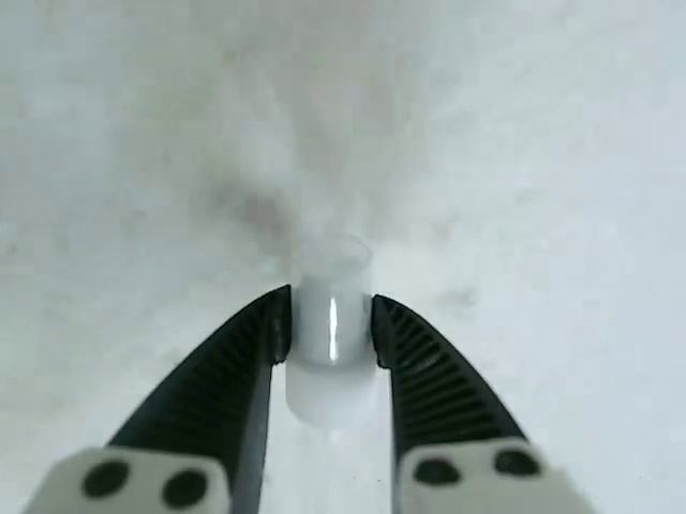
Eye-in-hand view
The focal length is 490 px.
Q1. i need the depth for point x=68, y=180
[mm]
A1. ~134 mm

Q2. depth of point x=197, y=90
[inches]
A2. ~5.2 in

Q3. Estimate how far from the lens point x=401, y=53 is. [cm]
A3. ~14.1 cm

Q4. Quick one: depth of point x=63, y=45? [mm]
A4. ~122 mm

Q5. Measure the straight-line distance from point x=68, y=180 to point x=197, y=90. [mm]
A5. ~43 mm

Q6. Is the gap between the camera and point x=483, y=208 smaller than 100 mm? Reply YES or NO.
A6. NO

